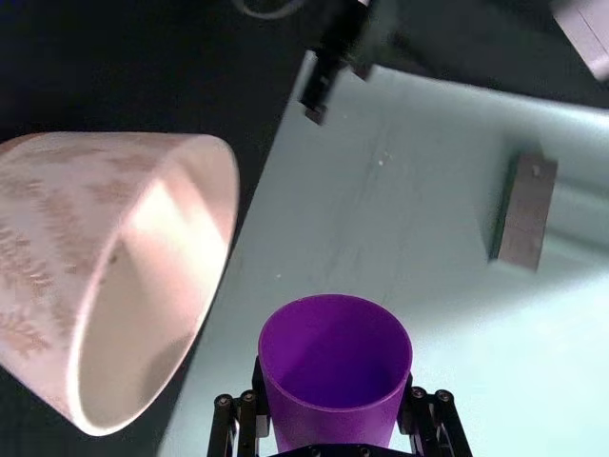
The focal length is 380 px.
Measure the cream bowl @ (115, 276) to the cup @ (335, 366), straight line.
About 142 mm apart.

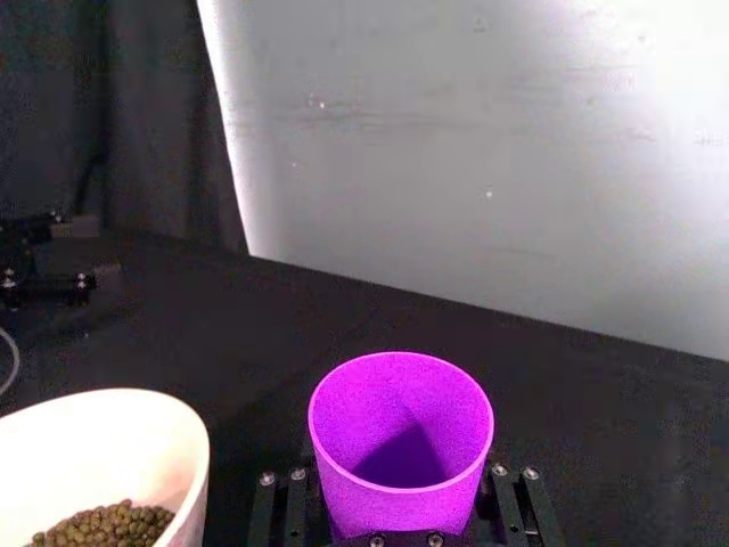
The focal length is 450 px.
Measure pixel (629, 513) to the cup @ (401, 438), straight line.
About 168 mm apart.

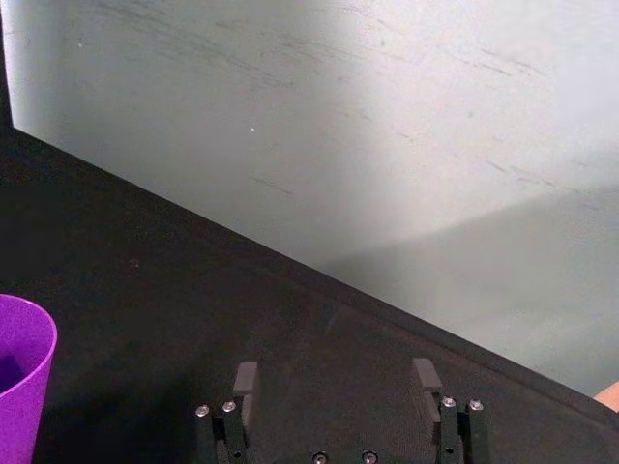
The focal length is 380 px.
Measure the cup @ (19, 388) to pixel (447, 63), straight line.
About 628 mm apart.

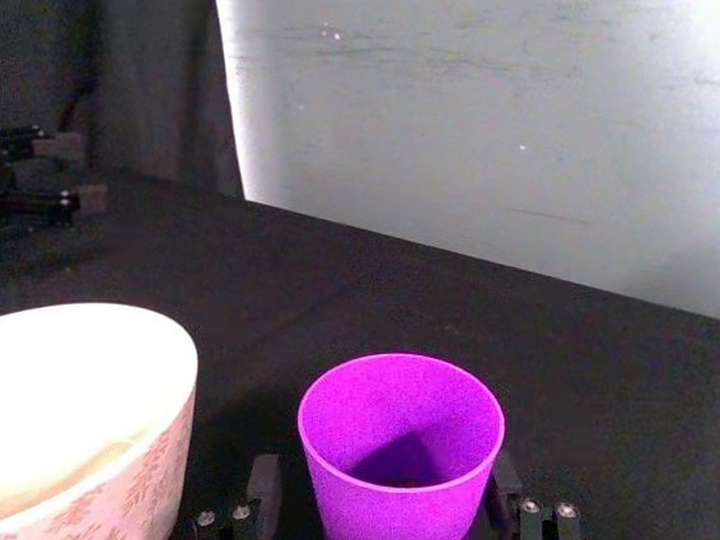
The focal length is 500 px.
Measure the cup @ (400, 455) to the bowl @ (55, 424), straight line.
About 169 mm apart.

